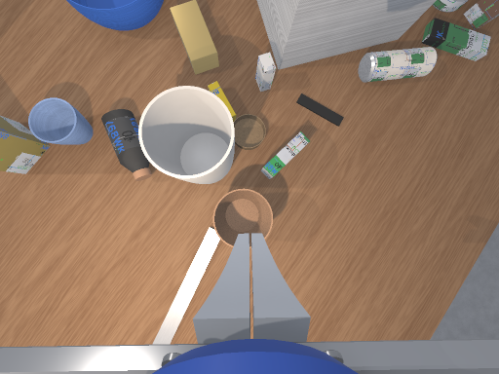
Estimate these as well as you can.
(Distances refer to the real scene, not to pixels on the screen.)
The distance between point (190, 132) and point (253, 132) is 0.124 m.
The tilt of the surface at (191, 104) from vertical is 1 degree.
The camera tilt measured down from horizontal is 85 degrees.
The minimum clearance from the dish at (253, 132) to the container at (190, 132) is 0.009 m.
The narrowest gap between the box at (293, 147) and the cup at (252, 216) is 0.045 m.
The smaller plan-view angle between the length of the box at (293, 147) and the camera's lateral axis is 44 degrees.
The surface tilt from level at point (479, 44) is 0 degrees.
